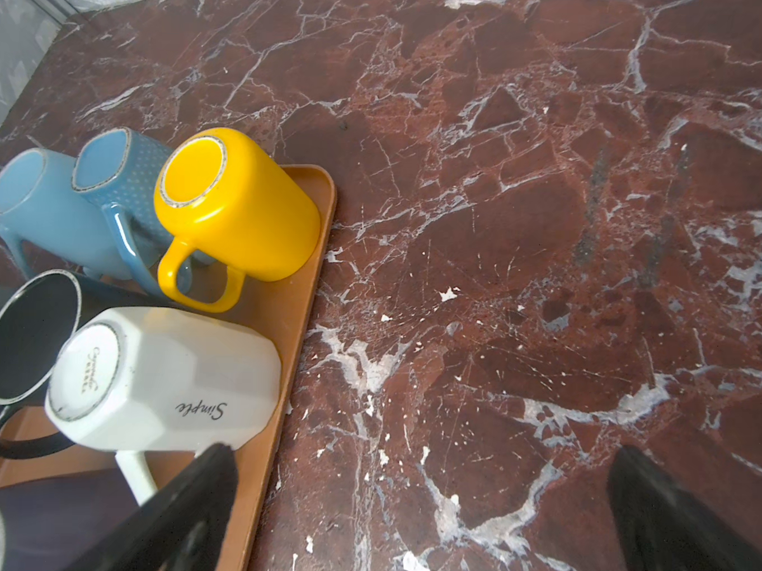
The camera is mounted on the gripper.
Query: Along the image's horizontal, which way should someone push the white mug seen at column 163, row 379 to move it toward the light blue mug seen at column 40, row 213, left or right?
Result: left
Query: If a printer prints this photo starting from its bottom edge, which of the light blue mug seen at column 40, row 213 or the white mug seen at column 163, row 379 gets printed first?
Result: the white mug
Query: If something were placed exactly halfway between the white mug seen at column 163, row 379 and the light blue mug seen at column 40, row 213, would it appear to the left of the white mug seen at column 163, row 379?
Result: yes
